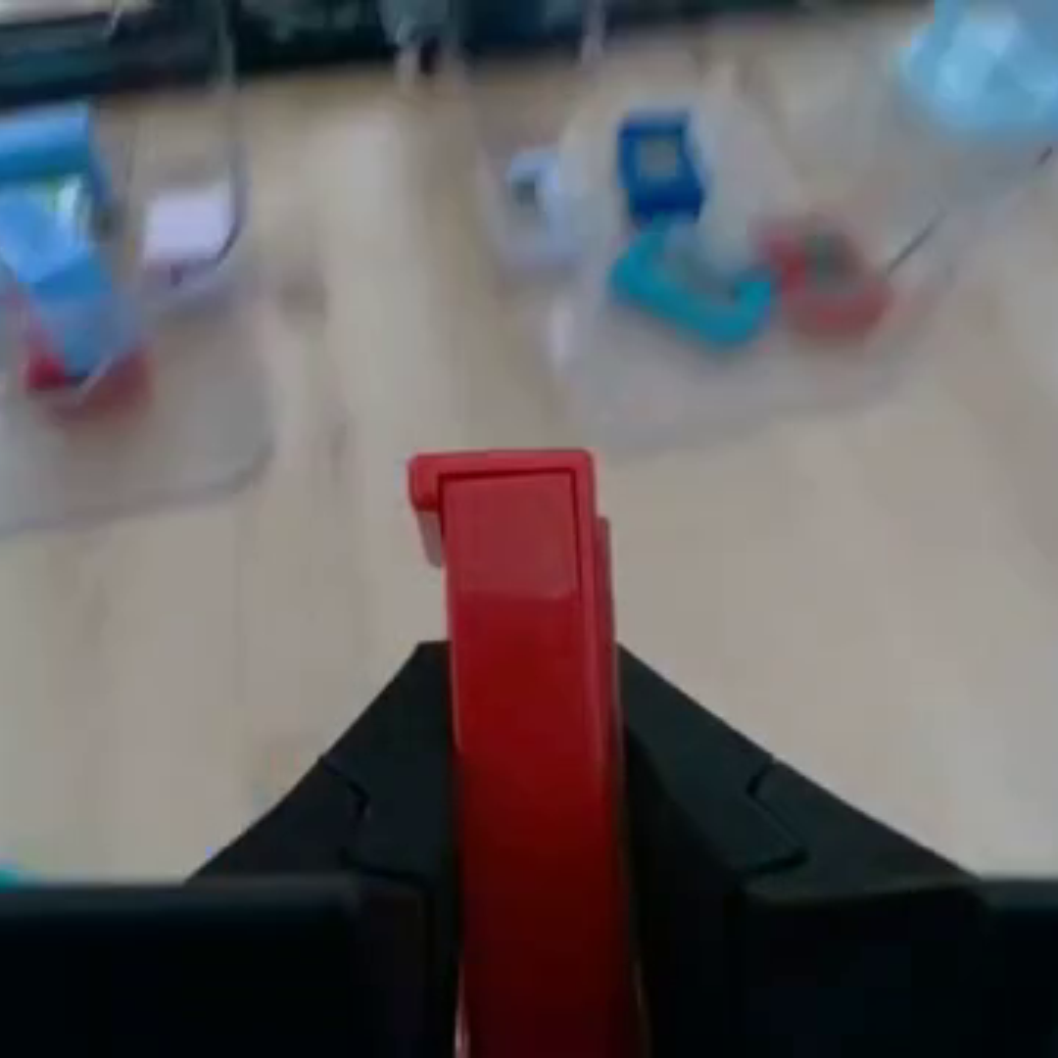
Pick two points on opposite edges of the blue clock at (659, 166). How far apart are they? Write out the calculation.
Actual span ~ 3.7 cm
Edges: (618, 171), (694, 163)
Apparent span = sqrt((694 - 618)**2 + (171 - 163)**2) = 76 px
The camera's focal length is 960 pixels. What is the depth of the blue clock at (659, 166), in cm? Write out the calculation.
Distance from the camera = focal length * actual span / apparent span = 960 * 3.7 / 76 = 46.7 cm
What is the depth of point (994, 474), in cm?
35.8
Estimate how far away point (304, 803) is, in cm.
6.8
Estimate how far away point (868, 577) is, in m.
0.33
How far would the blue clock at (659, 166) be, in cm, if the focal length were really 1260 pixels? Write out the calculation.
Distance from the camera = focal length * actual span / apparent span = 1260 * 3.7 / 76 = 61.3 cm
